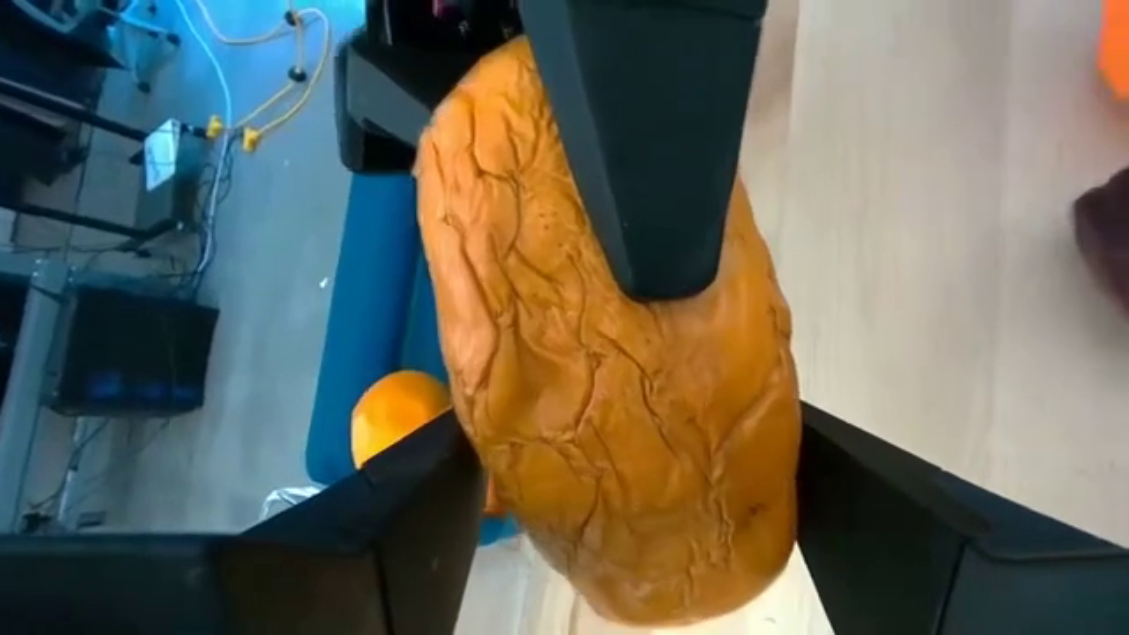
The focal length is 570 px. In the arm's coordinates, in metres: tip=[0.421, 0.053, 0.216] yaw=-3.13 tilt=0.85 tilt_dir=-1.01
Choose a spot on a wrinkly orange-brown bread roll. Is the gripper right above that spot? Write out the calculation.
Wrinkly orange-brown bread roll: pixel (607, 381)
Spot straight below the gripper: (623, 422)
Error right in the picture: about 0.016 m (measured in the arm's xy plane; from this camera angle, the point appears left of the landing spot)
Error up in the picture: about -0.002 m
Picture right, in the arm's axes = (cos(yaw), sin(yaw)) = (cos(-3.13), sin(-3.13)) = (-1.000, -0.012)
Picture up, in the arm's axes = (-sin(yaw), cos(yaw)) = (0.012, -1.000)
Move = error right * picture right + error up * picture up = 0.016 * (-1.000, -0.012) + (-0.002) * (0.012, -1.000) = (-0.016, 0.002) m
New position = tip + move = (0.421, 0.053) + (-0.016, 0.002) = (0.405, 0.055) m
Length of the move = sqrt((-0.016)^2 + 0.002^2) = 0.016 m
Lined up (within 0.02 m)? 0.016 < 0.02, so yes
